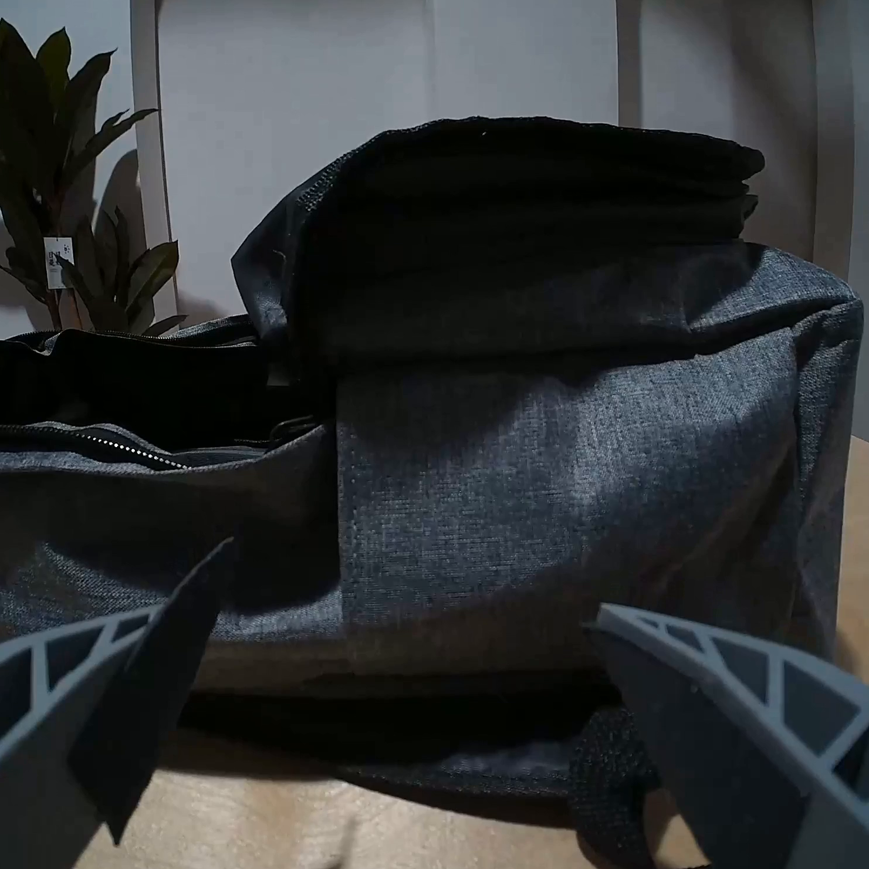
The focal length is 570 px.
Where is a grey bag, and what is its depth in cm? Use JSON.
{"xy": [514, 391], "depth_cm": 16.1}
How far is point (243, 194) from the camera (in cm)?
164.2
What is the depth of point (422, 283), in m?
0.16
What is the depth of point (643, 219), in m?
0.17
